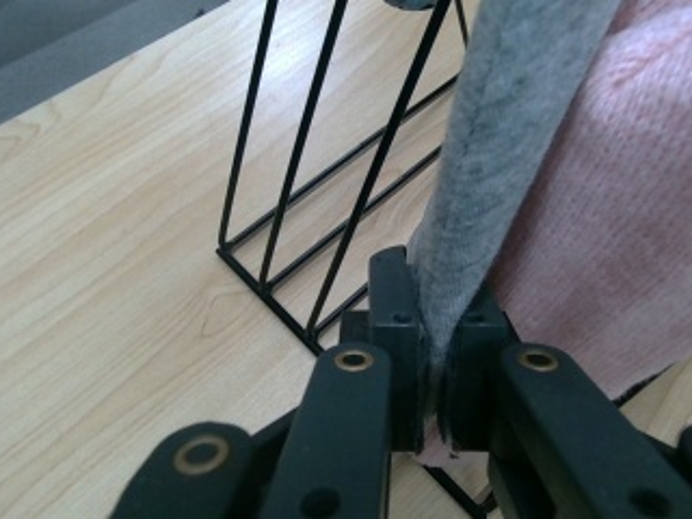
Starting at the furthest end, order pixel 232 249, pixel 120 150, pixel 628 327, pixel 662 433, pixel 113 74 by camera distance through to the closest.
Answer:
pixel 113 74
pixel 120 150
pixel 232 249
pixel 662 433
pixel 628 327

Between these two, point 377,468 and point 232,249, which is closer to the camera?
point 377,468

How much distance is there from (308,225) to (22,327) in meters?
0.133

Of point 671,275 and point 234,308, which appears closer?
point 671,275

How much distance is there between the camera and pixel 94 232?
0.773 ft

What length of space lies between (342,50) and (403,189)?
0.386ft

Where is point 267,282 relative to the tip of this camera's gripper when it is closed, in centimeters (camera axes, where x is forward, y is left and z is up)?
(10.1, 5.1, -0.3)

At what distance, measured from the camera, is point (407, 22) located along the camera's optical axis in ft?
1.029

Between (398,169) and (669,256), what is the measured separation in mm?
185

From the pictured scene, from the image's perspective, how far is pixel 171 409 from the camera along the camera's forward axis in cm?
19.1

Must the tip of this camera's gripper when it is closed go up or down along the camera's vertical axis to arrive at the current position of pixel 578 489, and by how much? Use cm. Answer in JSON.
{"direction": "down", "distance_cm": 1.6}

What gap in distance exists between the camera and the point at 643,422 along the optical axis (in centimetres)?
18.1

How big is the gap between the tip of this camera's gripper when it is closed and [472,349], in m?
0.039

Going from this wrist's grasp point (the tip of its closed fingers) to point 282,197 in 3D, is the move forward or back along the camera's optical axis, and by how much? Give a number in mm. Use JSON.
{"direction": "forward", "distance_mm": 70}

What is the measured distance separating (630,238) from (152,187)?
0.231 metres

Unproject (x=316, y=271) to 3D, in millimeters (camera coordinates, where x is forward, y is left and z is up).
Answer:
(220, 13, -5)

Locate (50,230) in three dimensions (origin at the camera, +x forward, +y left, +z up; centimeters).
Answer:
(23.8, 14.5, 1.4)

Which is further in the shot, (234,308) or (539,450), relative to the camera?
(234,308)

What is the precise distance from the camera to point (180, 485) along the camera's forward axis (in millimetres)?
53

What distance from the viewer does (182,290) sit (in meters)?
0.218

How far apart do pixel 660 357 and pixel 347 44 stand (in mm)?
283

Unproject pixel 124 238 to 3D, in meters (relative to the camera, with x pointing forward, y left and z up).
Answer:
(0.233, 0.107, 0.010)

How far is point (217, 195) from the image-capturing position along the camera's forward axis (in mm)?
245

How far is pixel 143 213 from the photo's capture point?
0.241 meters

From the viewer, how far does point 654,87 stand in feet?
0.205

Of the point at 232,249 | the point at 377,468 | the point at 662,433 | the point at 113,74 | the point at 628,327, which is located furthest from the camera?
the point at 113,74

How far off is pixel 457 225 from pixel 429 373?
0.029 metres
